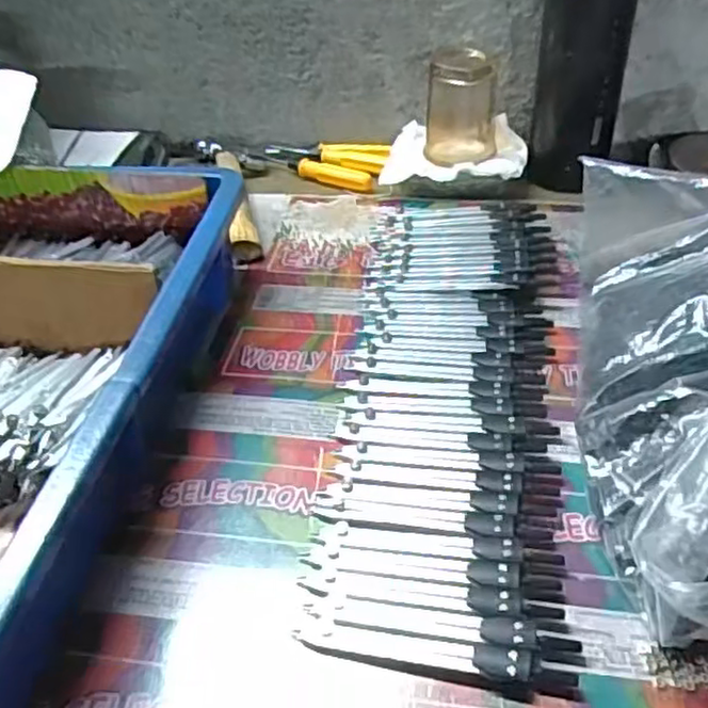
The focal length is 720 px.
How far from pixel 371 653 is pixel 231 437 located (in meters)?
0.148

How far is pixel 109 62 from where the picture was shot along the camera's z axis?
2.070 feet

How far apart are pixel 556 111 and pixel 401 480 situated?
35.1cm

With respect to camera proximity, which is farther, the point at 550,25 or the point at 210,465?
the point at 550,25

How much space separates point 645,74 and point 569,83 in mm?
94

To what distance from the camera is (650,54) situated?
0.580 metres

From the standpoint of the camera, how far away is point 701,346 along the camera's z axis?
36.2 centimetres

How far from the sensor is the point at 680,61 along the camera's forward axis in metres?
0.581

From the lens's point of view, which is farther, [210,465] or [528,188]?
[528,188]

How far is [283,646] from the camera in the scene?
0.306 meters

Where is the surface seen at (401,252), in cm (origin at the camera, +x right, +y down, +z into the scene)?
(3.4, -7.4, 52.0)

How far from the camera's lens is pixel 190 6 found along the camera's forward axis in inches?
23.33

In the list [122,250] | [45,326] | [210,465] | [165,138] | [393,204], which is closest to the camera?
[210,465]

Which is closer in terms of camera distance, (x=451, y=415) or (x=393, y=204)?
(x=451, y=415)

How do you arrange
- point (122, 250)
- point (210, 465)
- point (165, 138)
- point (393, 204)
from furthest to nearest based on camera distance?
point (165, 138)
point (393, 204)
point (122, 250)
point (210, 465)

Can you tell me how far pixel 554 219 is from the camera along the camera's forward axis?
21.54 inches

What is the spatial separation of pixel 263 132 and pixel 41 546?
1.580ft

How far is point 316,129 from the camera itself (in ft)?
2.141

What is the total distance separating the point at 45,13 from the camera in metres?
0.608

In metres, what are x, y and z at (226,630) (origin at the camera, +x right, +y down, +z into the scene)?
(-0.055, 0.120, 0.312)

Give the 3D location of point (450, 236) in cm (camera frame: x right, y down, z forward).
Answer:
(7.0, -8.5, 52.2)

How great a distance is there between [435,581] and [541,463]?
0.296 ft

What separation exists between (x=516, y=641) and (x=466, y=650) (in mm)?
21
